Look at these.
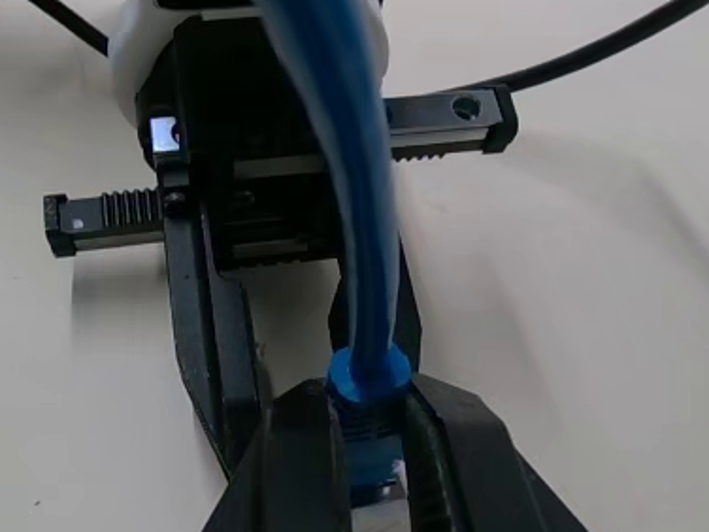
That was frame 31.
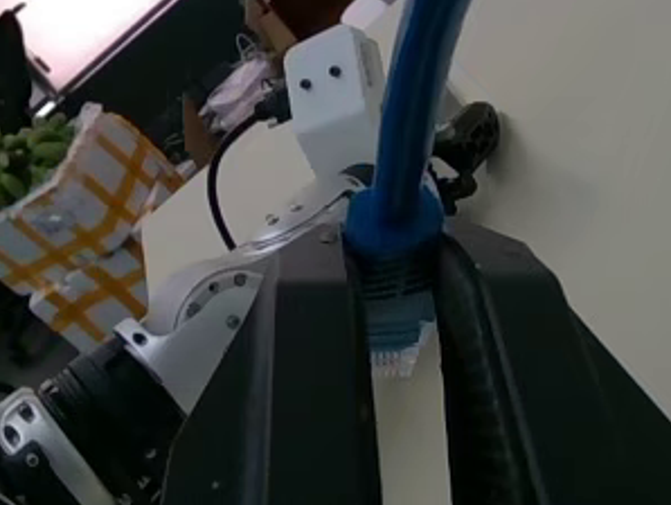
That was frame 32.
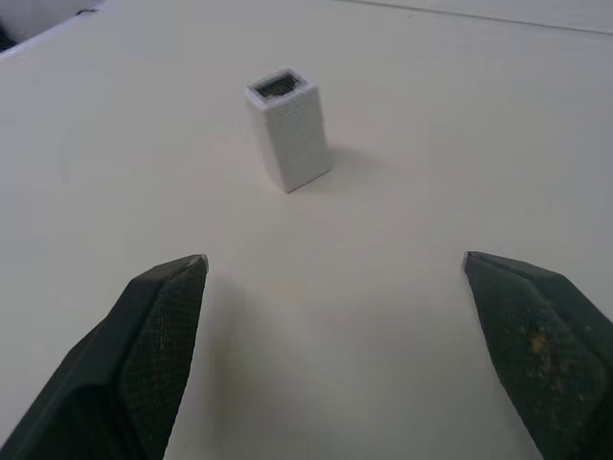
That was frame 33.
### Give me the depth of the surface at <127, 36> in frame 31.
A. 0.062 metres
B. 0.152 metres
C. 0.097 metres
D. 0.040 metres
B. 0.152 metres

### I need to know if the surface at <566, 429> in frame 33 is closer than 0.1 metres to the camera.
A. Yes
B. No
A. Yes

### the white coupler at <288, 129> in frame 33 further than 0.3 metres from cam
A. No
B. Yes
A. No

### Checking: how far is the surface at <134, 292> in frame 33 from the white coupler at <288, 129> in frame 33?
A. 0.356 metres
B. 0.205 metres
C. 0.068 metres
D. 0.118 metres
C. 0.068 metres

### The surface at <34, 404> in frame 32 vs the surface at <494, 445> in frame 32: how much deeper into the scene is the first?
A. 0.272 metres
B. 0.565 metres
A. 0.272 metres

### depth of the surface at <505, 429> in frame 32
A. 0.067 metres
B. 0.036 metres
A. 0.067 metres

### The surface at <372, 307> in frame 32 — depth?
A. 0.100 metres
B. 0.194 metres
A. 0.100 metres

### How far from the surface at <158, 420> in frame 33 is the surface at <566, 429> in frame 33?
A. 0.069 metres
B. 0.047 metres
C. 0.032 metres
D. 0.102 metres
A. 0.069 metres

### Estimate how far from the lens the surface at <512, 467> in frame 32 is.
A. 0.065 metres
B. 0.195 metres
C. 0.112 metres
A. 0.065 metres

